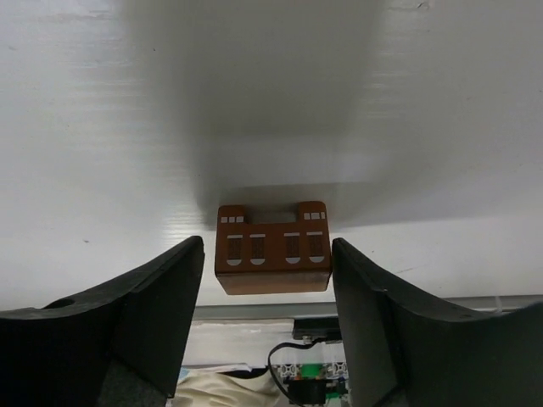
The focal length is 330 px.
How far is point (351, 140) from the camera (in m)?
0.10
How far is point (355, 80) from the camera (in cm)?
8.4
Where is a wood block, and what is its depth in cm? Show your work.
Location: (271, 249)
Endpoints: (215, 250), (330, 245)
Size in pixels = √((330 - 215)² + (250 - 245)²) = 115 px
True size ≈ 4.4 cm
Distance = focal length · true size / size in pixels = 330 · 4.4 / 115 = 12.6 cm
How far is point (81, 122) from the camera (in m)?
0.09
